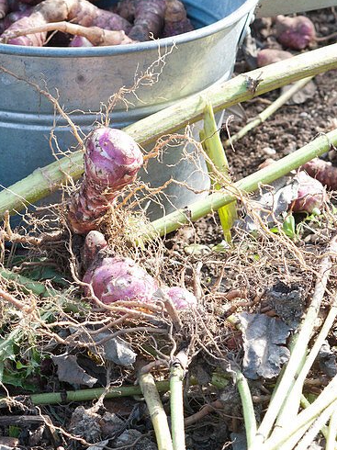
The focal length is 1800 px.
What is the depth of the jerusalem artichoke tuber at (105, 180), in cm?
148.9
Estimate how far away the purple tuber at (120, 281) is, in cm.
146.6
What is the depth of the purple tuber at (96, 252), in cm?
156.7
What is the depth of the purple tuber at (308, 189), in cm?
173.7
